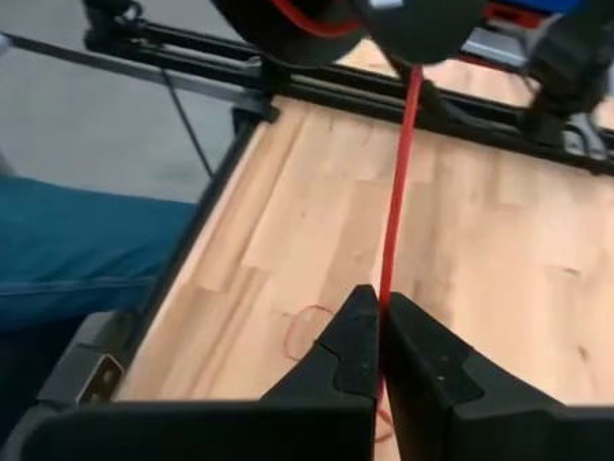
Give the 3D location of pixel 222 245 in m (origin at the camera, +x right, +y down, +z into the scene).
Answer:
(-0.084, 0.015, 0.453)

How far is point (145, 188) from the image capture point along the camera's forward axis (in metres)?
1.45

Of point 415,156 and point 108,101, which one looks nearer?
point 415,156

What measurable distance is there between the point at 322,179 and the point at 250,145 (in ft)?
0.32

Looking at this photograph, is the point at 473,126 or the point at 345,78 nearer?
the point at 473,126

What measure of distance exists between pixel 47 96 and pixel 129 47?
1281 mm

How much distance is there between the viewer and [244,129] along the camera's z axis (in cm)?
55.1

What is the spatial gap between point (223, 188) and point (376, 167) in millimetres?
179

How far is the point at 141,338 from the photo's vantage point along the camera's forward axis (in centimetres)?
39.4

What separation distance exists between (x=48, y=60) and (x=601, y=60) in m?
1.93

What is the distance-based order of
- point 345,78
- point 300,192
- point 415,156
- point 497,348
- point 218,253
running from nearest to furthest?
point 497,348 < point 218,253 < point 300,192 < point 415,156 < point 345,78

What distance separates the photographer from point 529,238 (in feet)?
1.55

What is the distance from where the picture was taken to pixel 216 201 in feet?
1.59

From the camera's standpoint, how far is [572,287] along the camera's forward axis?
1.444 ft

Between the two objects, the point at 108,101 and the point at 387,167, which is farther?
the point at 108,101

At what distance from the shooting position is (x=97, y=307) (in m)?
0.65

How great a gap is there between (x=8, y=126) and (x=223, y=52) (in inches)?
52.09

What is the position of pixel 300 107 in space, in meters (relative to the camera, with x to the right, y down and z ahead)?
(-0.008, -0.160, 0.577)

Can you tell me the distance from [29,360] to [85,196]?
0.811 ft

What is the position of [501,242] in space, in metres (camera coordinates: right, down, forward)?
(0.212, 0.013, 0.468)

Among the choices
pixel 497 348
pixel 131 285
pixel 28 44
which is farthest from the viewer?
pixel 28 44

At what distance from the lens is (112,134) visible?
156.9 cm

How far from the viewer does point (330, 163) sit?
524mm
